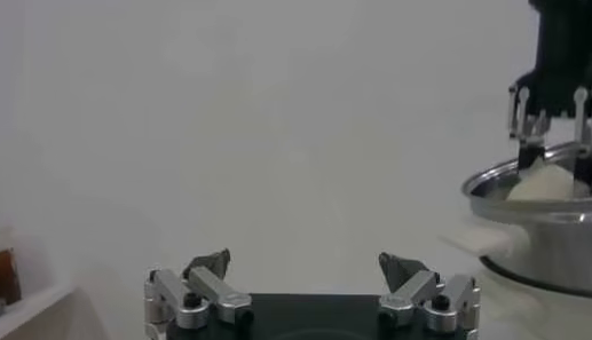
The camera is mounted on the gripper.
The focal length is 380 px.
**Tell me if pixel [221, 89] is beyond 200 cm from the camera.**
No

**Estimate depth: pixel [66, 190]. Measure in centimetres.**
About 64.7 cm

**Need depth of pixel [136, 47] from the camera. Measure in centimetres.**
About 62.8 cm

